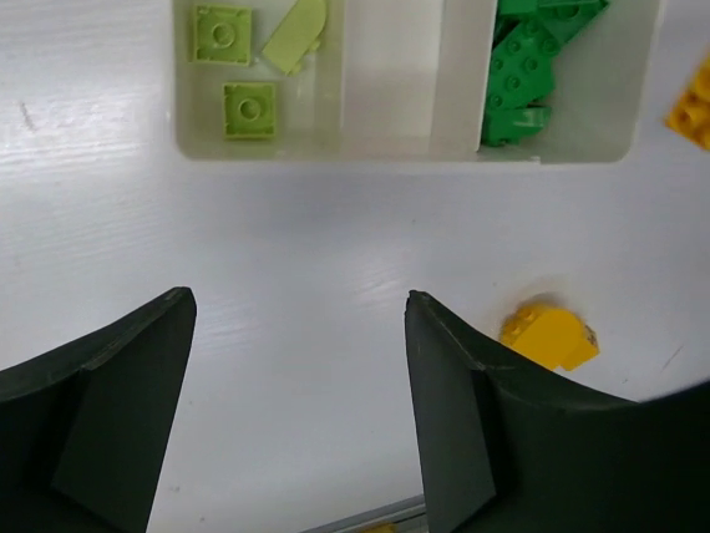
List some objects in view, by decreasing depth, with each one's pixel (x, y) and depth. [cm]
1. yellow toy brick: [551, 336], 38.4 cm
2. lime green toy brick: [501, 128], 32.6 cm
3. lime green toy brick: [521, 74], 31.1 cm
4. lime green toy brick: [249, 107], 29.8 cm
5. lime green toy brick: [222, 34], 28.0 cm

